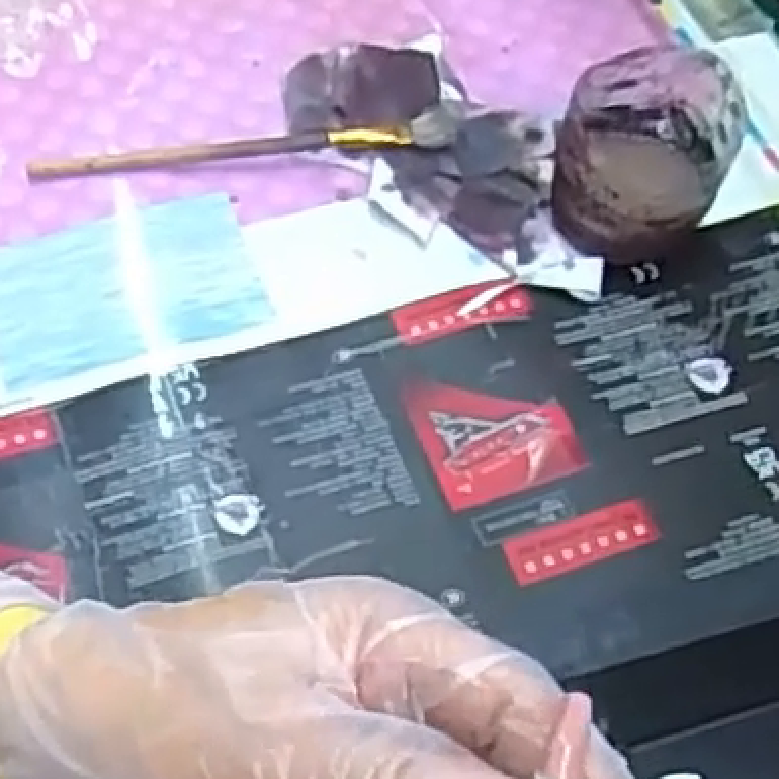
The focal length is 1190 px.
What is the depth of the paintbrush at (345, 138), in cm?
49.6
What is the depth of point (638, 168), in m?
0.45
